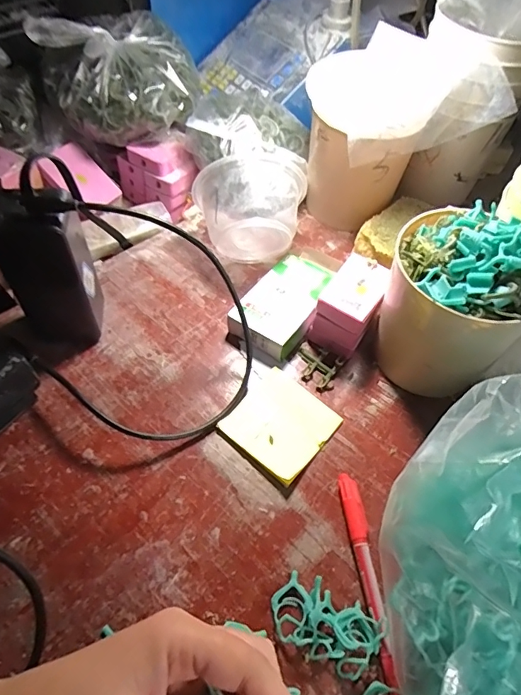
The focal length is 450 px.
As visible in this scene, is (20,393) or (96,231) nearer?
(20,393)

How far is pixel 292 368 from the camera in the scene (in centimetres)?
40.2

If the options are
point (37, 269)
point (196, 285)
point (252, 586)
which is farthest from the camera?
point (196, 285)

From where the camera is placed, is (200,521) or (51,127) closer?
(200,521)

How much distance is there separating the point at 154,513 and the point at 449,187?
0.46 meters

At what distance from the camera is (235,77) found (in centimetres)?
56.7

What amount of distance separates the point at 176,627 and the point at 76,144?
49.4 cm

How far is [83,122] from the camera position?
484mm

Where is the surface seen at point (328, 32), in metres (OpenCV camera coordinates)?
(0.081, -0.377, 0.537)

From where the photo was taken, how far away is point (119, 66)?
457mm

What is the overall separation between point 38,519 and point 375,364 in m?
0.30

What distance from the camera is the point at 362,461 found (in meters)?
0.36

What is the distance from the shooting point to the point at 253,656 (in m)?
0.20

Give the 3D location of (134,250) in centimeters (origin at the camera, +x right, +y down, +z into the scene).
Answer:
(-13.3, -10.3, 47.7)

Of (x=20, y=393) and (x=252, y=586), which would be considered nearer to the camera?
(x=252, y=586)

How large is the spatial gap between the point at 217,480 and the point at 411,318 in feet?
0.63

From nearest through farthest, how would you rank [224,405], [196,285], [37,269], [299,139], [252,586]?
1. [252,586]
2. [37,269]
3. [224,405]
4. [196,285]
5. [299,139]

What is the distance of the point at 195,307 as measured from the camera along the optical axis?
0.44 metres

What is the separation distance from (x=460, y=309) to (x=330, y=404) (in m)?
0.13

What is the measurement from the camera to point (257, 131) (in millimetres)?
478

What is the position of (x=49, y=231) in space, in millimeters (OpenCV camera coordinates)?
(-142, -78, 301)

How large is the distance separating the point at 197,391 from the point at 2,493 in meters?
0.16

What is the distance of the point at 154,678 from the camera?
0.19 meters
